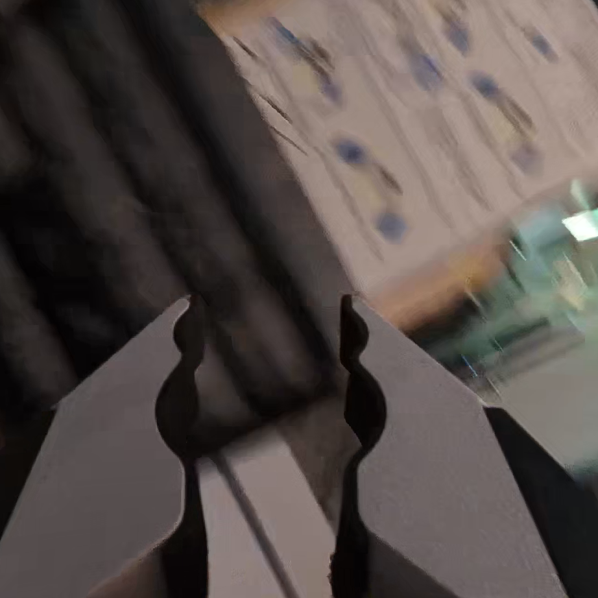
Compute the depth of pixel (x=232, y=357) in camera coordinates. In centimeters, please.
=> about 27 centimeters
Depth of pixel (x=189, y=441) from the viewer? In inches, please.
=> about 11 inches
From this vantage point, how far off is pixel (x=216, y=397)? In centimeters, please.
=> about 27 centimeters
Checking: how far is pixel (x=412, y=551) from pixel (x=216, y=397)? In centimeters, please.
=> about 21 centimeters
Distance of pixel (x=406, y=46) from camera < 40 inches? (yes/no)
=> yes
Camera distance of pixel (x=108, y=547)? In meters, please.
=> about 0.07 meters
